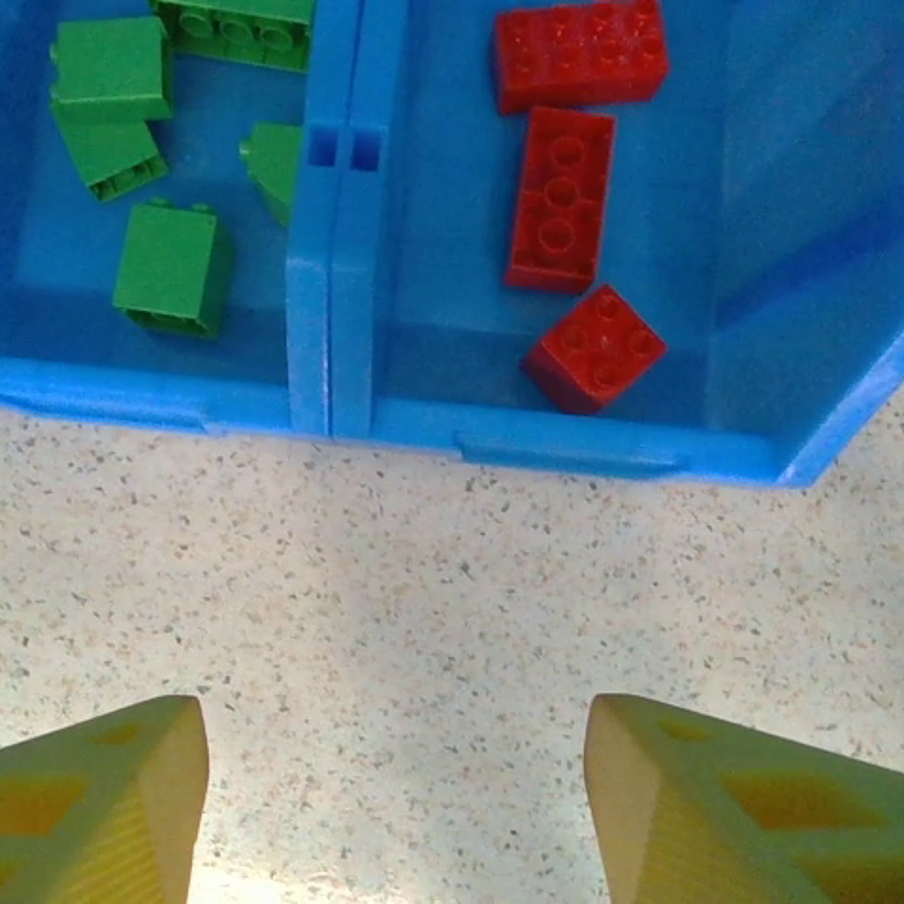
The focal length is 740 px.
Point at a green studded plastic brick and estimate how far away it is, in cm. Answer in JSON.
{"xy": [177, 258], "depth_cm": 26.1}
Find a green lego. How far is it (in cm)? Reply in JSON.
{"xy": [270, 151], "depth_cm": 26.5}
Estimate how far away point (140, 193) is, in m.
0.30
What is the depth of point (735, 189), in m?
0.28
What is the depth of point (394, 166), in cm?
21.5
